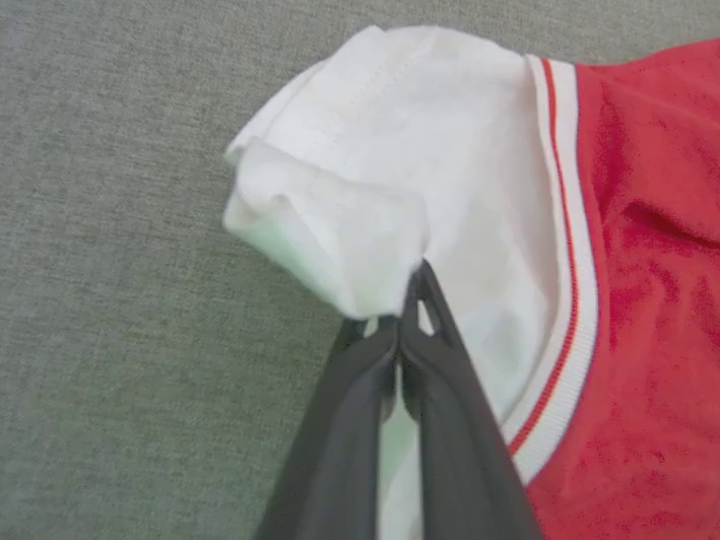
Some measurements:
Which of pixel (203, 112) and pixel (660, 75) is at the front, depth-wise? Answer in a sentence. Pixel (203, 112) is nearer the lens.
What's the depth to pixel (486, 333)? Round it. Tell me briefly. Approximately 12 centimetres.
Find the depth of pixel (8, 234). Round it. Tell me briefly. About 13 centimetres.
What's the distance to pixel (103, 203) from the camera position? Round it. Tell me briefly. Somewhere near 13 centimetres.
What's the 3D distance pixel (203, 112) to pixel (676, 520)? Round it. Answer in a sentence. I'd say 17 centimetres.
How far away does pixel (676, 520) sit from the point where this was shot? Round it. Answer in a sentence. Pixel (676, 520) sits about 13 centimetres away.
